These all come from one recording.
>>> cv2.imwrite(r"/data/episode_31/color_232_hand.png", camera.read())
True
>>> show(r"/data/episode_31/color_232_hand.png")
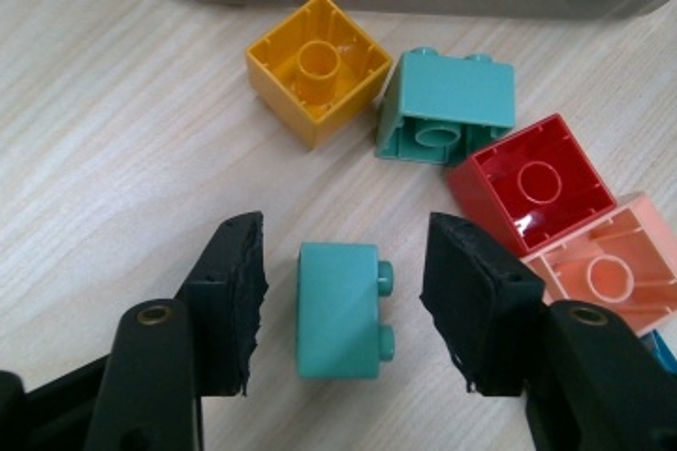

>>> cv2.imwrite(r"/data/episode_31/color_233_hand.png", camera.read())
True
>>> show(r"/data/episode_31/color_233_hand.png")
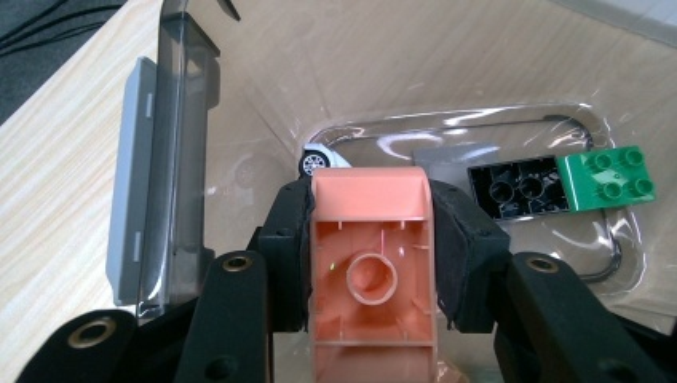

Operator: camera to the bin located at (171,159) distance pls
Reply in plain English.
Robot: About 10.5 centimeters from the camera.
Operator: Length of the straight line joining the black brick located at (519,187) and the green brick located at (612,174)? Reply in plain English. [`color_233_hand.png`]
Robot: Best guess: 5.1 centimeters.
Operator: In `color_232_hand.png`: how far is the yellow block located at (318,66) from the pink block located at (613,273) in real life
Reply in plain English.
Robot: I'd say 10.5 centimeters.
